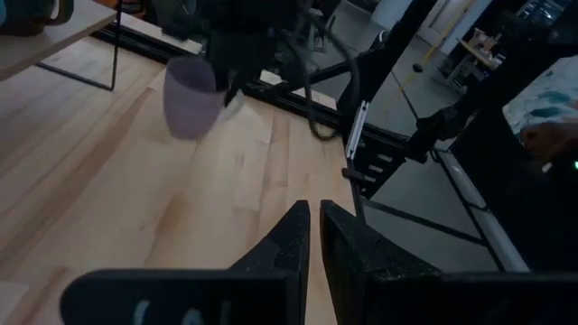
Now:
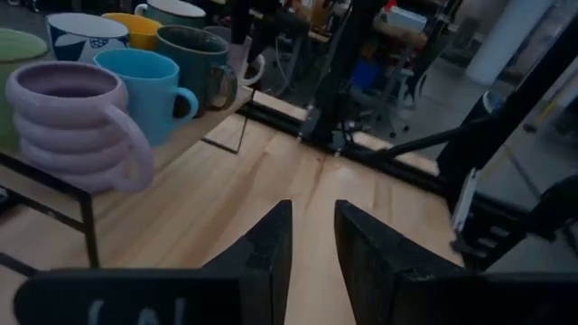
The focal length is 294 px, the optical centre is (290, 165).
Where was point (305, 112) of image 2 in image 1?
[199, 45]
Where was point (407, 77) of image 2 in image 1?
[316, 17]
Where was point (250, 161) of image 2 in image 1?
[130, 98]
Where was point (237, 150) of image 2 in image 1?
[111, 86]
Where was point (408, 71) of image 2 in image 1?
[317, 11]
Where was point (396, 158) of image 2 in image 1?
[294, 92]
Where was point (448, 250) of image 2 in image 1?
[340, 176]
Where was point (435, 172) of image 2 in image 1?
[333, 108]
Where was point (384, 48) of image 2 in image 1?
out of view
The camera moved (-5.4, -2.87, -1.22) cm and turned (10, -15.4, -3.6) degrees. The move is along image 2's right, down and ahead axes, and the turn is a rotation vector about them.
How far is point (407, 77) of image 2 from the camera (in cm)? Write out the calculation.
In image 1: (316, 17)
Lens distortion: small
With the camera's turn undone = (316, 17) rotated by (-10, 15.4, 3.6) degrees = (403, 74)
Parallax in x = 403 - 407 = -4 px, too small to triangulate
Depth by eye ≈ 280.9 cm
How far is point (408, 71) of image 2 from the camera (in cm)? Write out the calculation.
In image 1: (317, 11)
Lens distortion: small
With the camera's turn undone = (317, 11) rotated by (-10, 15.4, 3.6) degrees = (404, 68)
Parallax in x = 404 - 408 = -4 px, too small to triangulate
Depth by eye ≈ 278.1 cm
